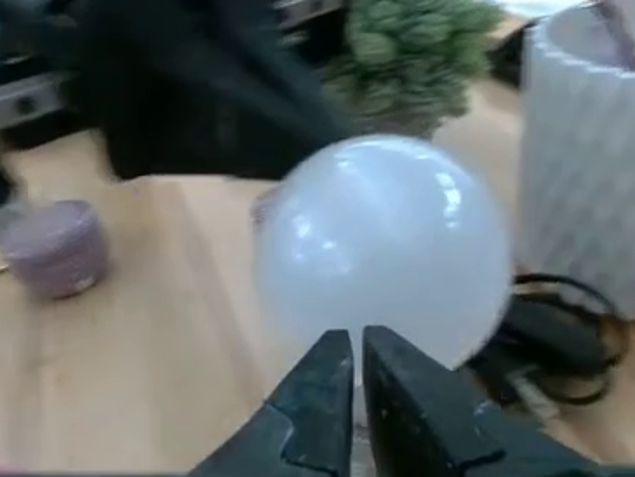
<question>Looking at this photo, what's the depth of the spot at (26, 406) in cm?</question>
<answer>It's 26.7 centimetres away.</answer>
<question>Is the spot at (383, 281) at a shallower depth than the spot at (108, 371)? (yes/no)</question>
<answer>yes</answer>
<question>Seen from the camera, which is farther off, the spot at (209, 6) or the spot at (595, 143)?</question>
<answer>The spot at (595, 143) is farther.</answer>
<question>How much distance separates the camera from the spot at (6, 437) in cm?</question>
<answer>It's 25.2 centimetres away.</answer>
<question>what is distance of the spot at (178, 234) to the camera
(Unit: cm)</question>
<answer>Estimated at 37.4 centimetres.</answer>
